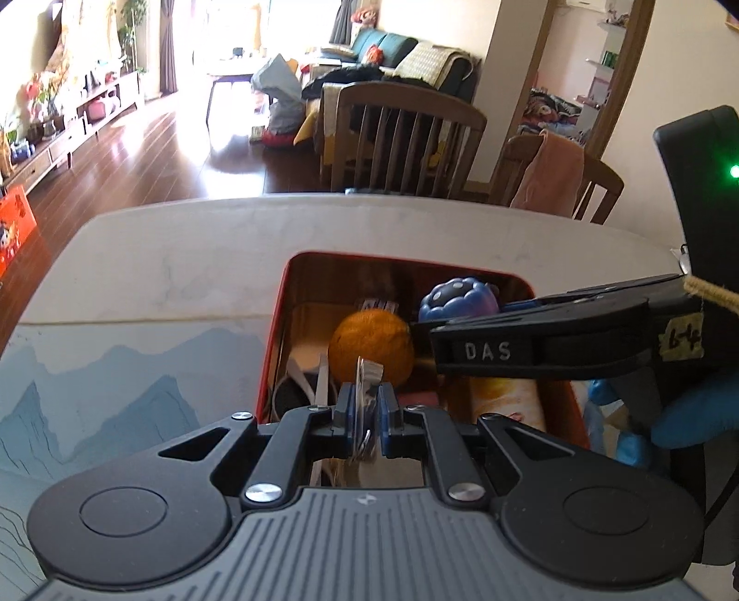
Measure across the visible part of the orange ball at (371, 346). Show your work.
Real size ≈ 5.1 cm
Endpoints: (329, 343), (413, 349)
Size in the image = √((413 − 329)² + (349 − 343)²) = 84 px
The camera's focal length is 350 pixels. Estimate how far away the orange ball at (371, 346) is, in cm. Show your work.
Depth = focal length × real size ÷ size in the image = 350 × 5.1 ÷ 84 = 21.2 cm
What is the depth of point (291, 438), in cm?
8.3
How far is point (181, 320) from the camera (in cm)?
25.3
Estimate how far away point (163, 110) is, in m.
2.802
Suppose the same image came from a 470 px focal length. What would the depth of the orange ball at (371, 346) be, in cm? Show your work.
Depth = focal length × real size ÷ size in the image = 470 × 5.1 ÷ 84 = 28.5 cm
